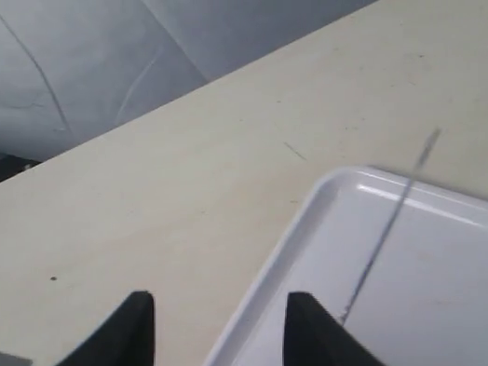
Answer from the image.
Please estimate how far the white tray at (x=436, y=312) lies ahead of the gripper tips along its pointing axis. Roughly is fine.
Something like 0.14 metres.
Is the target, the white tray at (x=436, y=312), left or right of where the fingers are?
It's right for the white tray at (x=436, y=312).
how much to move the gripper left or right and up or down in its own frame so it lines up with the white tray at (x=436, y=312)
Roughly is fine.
It's 0.13 metres right and 0.09 metres down in the gripper's frame.
